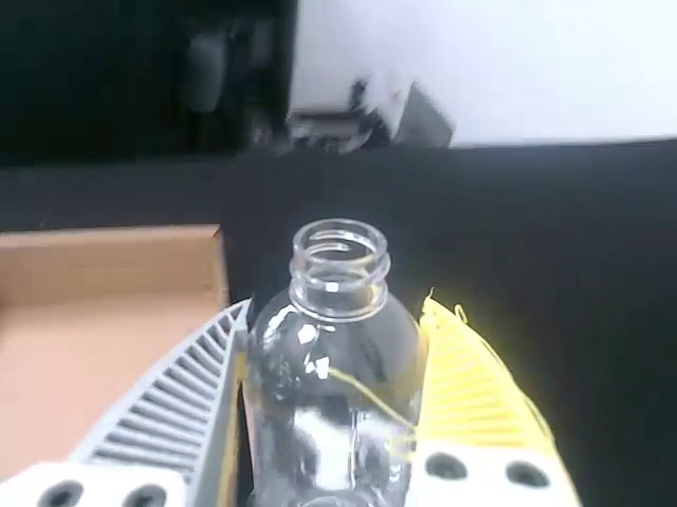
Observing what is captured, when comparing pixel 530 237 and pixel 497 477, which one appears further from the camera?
pixel 530 237

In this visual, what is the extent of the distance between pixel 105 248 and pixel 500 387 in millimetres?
262

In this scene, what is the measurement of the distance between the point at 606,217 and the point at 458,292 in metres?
0.21

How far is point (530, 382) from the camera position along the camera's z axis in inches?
12.51

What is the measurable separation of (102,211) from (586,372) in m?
0.40

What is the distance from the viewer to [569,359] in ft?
1.10

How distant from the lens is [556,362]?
333mm

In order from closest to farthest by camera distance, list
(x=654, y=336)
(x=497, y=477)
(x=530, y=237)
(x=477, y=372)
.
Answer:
(x=497, y=477)
(x=477, y=372)
(x=654, y=336)
(x=530, y=237)

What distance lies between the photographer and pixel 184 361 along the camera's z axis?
104mm

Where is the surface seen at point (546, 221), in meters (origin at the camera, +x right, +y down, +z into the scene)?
(0.211, -0.025, 0.464)

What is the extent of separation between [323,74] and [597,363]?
1.56 m

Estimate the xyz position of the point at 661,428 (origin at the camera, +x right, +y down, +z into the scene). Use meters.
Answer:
(0.209, 0.113, 0.300)

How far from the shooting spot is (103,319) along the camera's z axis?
31.4 cm

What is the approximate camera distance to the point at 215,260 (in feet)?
1.00

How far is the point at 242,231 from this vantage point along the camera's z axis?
0.41 meters

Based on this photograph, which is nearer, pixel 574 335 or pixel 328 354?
pixel 328 354

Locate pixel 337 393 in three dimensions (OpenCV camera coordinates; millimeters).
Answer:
(3, 33, 108)

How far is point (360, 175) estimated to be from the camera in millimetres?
498

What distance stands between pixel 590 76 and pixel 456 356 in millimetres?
893

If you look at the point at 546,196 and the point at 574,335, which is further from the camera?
the point at 546,196

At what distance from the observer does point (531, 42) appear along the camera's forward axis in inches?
36.78

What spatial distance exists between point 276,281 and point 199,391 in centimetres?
27.3

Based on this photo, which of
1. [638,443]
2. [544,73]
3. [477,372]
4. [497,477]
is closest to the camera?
[497,477]
